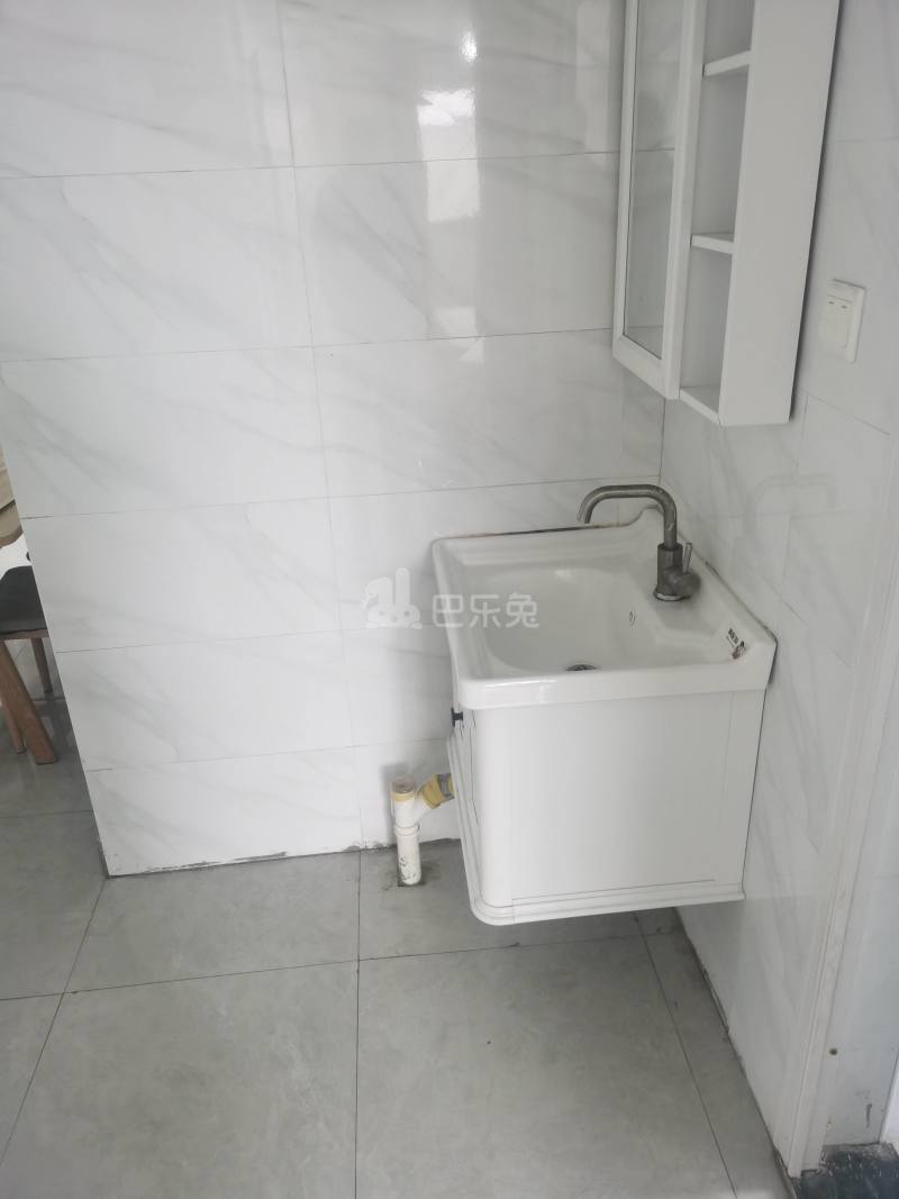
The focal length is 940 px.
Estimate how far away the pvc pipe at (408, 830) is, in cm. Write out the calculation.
Edges: (403, 781), (415, 886)
Real span ≈ 23.8 cm
Apparent span = √((415 - 403)² + (886 - 781)²) = 106 px
Depth = focal length · real span / apparent span = 940 · 23.8 / 106 = 211.1 cm
